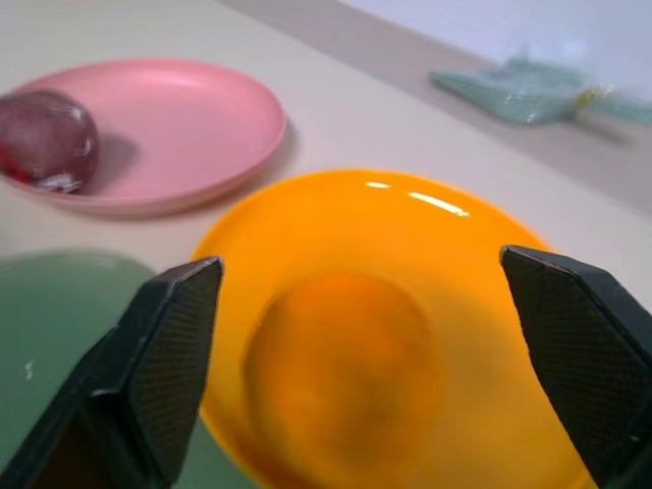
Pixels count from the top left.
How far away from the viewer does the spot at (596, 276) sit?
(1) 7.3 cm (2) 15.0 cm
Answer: (1)
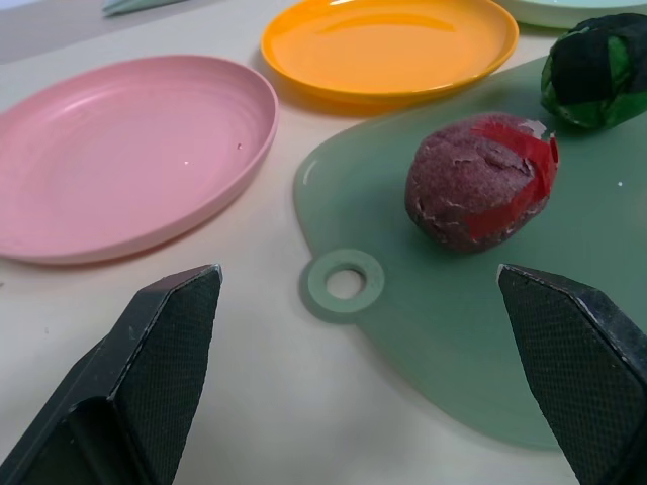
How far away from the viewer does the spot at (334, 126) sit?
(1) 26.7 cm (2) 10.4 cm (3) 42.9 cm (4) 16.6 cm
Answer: (1)
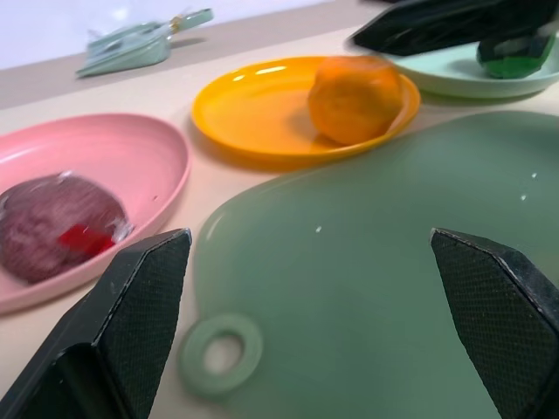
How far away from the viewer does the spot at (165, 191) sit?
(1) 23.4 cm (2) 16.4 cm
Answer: (1)
